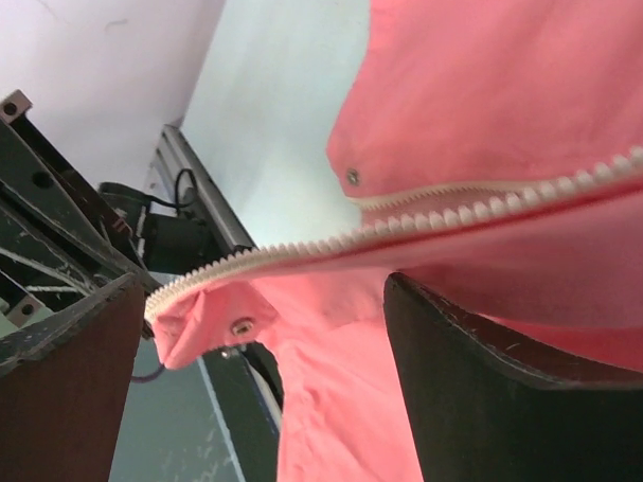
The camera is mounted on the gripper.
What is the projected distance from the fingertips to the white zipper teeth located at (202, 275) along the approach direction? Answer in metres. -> 0.009
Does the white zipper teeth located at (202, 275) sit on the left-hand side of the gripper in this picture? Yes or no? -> yes
